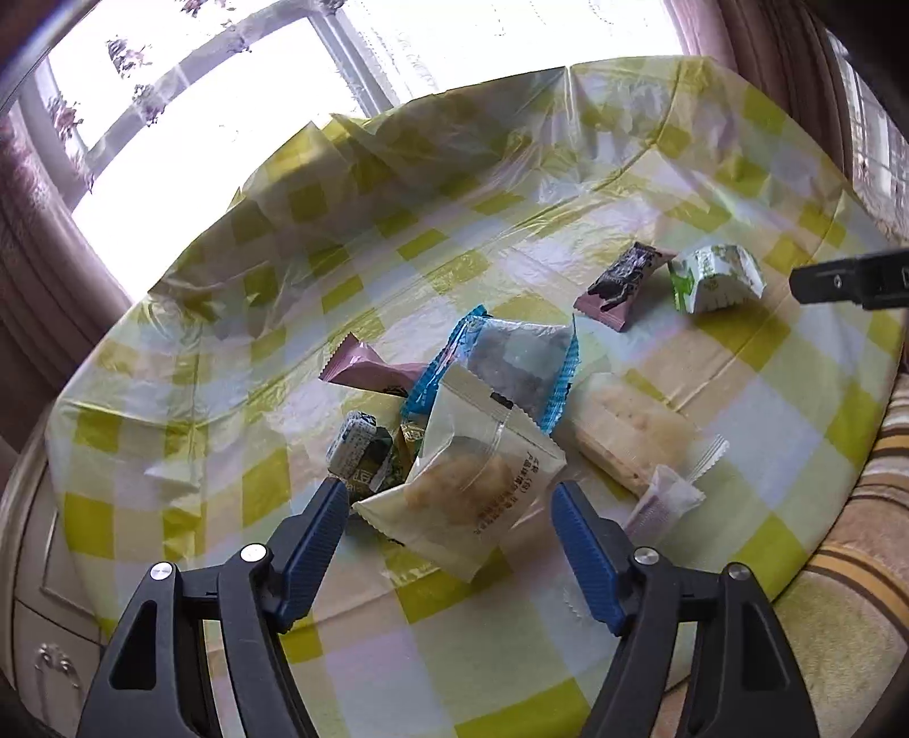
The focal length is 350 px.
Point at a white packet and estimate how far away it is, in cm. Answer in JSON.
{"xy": [484, 462], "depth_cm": 12.5}
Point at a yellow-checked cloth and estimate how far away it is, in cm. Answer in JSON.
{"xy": [194, 429], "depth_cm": 31.2}
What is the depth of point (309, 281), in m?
0.445
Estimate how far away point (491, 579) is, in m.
0.139
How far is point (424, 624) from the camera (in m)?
0.136
